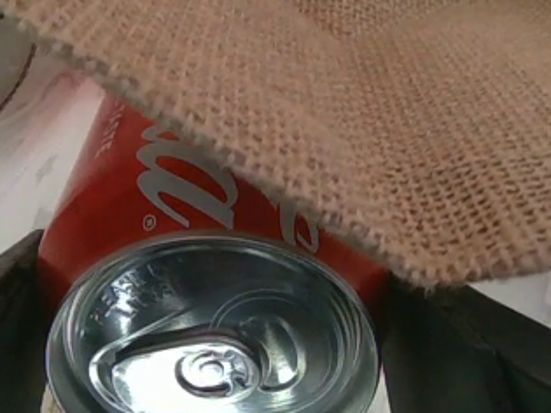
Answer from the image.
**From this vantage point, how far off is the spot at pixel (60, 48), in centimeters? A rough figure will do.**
7 centimeters

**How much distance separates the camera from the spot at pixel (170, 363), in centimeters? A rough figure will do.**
11 centimeters

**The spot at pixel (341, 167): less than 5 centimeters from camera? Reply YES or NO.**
NO

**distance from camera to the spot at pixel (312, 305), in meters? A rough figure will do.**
0.11 meters

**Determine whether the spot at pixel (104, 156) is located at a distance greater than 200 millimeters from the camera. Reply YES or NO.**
NO

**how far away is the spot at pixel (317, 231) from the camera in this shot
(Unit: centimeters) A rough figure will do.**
11 centimeters

